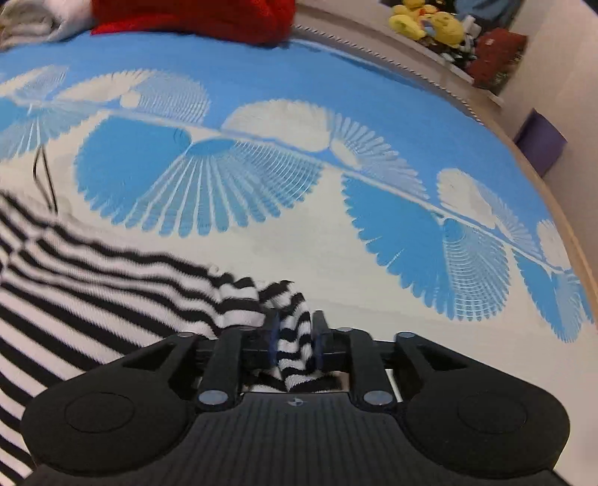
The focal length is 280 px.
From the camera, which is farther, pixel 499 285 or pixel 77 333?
pixel 499 285

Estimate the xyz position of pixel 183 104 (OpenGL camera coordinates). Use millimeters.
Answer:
(-146, 190, -306)

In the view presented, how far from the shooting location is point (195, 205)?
217mm

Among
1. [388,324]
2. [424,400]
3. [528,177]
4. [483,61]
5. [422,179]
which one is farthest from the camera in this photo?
[483,61]

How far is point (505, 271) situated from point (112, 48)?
856 mm

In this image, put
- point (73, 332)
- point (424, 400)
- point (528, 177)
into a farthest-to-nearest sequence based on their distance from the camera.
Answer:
point (528, 177) > point (73, 332) > point (424, 400)

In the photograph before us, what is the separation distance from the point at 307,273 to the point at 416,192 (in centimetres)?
21.1

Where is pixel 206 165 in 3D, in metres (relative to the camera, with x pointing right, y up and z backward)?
(-0.086, 0.082, -0.249)

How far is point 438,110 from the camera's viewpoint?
2.173ft

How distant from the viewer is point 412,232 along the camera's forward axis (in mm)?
279

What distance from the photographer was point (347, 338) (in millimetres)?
95

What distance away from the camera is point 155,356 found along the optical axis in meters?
0.075

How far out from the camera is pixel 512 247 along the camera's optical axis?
1.140 feet

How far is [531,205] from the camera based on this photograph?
50.2 centimetres

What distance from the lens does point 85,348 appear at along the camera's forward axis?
0.118 m

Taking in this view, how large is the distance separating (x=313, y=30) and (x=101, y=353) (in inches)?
47.90

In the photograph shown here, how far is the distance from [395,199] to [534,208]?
0.517 m

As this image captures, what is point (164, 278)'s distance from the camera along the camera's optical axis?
0.162m

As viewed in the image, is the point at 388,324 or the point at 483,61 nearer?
the point at 388,324

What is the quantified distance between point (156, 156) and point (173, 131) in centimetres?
4.8

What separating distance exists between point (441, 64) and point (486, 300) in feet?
3.735

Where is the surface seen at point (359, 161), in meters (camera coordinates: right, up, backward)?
(0.079, 0.112, -0.331)

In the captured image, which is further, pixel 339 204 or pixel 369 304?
pixel 339 204
